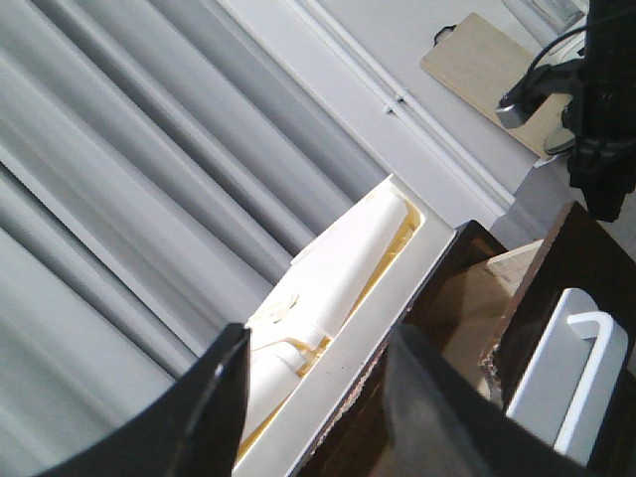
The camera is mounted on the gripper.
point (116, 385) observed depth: 0.733m
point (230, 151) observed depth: 0.997m
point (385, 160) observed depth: 1.110m
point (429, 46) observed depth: 1.291m
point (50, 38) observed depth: 0.883m
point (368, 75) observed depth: 1.176m
